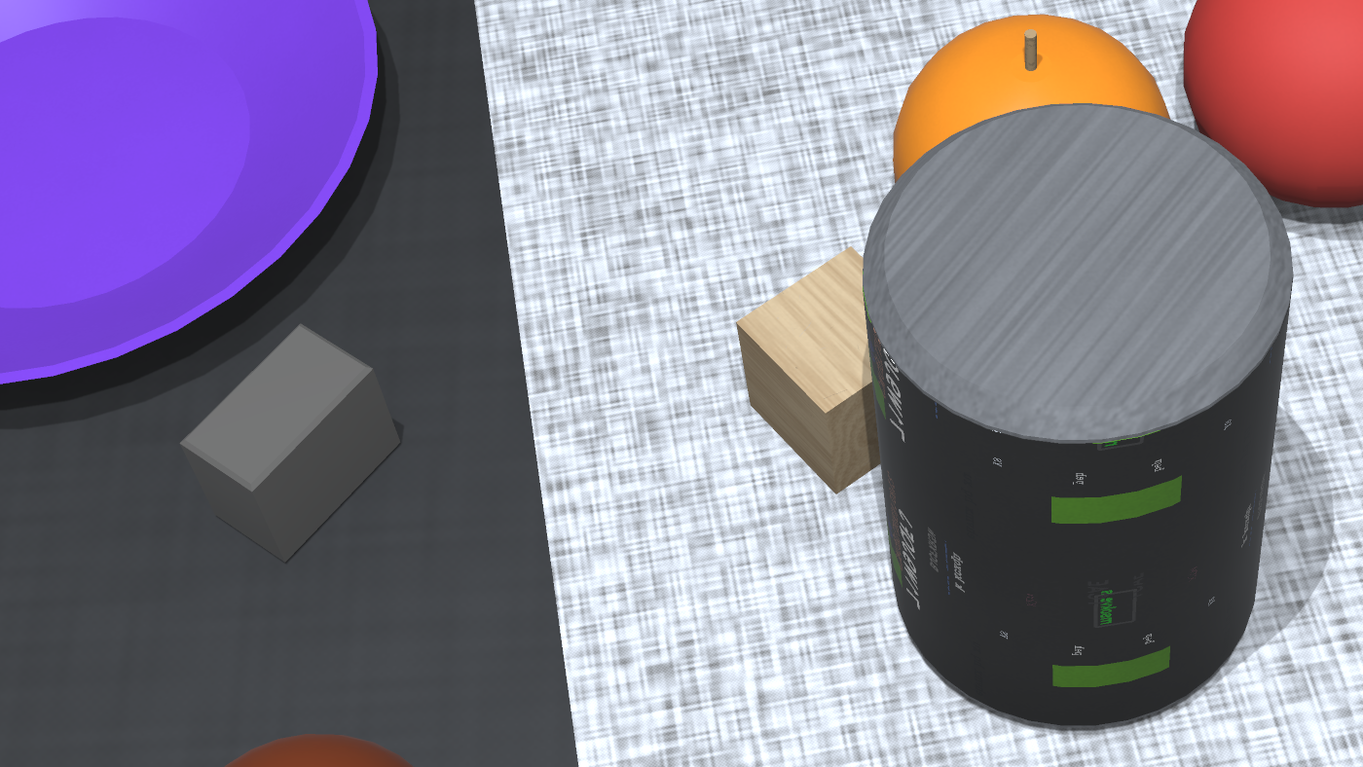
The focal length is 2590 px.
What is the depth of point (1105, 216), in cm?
45.0
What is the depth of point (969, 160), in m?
0.461
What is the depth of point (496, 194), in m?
0.615
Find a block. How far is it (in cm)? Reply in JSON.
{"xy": [816, 370], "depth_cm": 53.6}
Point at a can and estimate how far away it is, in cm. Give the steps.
Position in the image: (1077, 406)
Opposite edges: (873, 391), (1274, 438)
Size in the image = sqrt((1274 - 873)^2 + (438 - 391)^2) = 404 px
Actual size: about 7.2 cm
Distance = focal length * actual size / size in the image = 2590 * 7.2 / 404 = 46.2 cm
